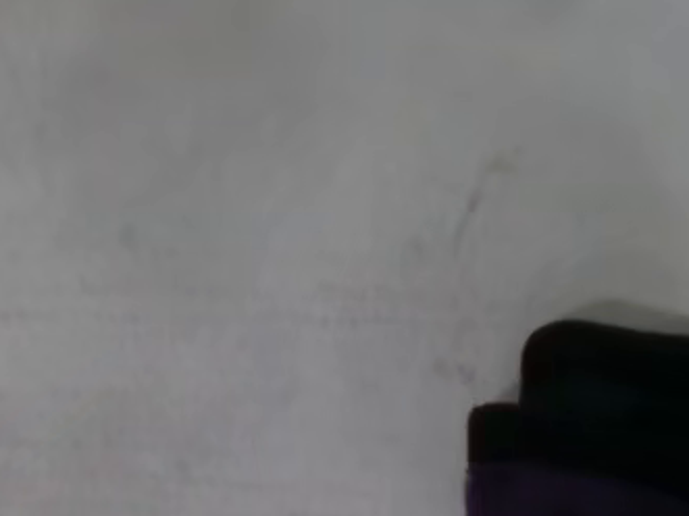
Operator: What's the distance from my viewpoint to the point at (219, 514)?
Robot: ~8.7 in
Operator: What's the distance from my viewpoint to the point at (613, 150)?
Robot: ~8.4 in
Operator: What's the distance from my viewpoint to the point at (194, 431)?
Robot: ~8.8 in
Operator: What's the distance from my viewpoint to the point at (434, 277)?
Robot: ~8.6 in
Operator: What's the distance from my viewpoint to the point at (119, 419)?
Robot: ~8.9 in
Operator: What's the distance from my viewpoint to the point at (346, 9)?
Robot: ~8.9 in
